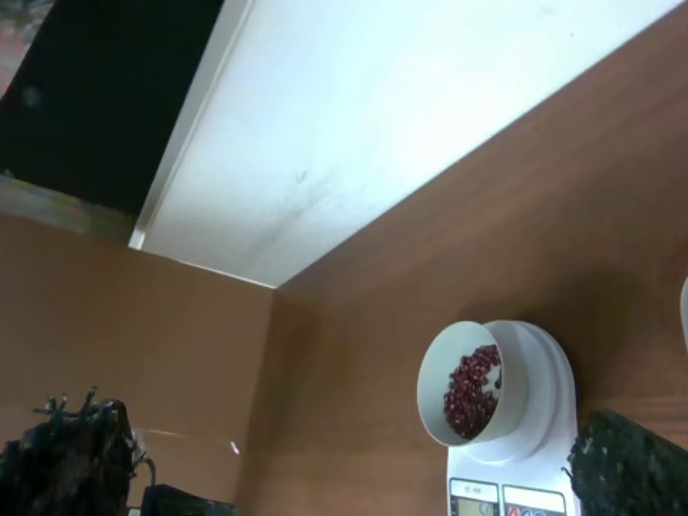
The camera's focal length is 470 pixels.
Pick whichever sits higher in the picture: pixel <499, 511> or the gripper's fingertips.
The gripper's fingertips are higher in the picture.

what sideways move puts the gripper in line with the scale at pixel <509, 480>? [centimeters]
My estimate is 13.9 cm to the right.

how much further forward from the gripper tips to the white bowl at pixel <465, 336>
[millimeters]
335 mm from the fingertips.

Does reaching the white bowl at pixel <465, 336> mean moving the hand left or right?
Right, that's it.

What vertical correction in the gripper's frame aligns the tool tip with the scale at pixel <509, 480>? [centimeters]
The up/down offset of the scale at pixel <509, 480> from the tool axis, in the gripper's frame, is 30.0 cm down.

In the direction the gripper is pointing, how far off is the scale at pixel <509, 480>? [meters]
0.238 m.

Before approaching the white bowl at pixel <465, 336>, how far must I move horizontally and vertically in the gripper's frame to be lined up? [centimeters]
The gripper should go 10.7 cm to the right and 20.4 cm down.

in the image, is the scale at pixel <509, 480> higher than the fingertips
No.

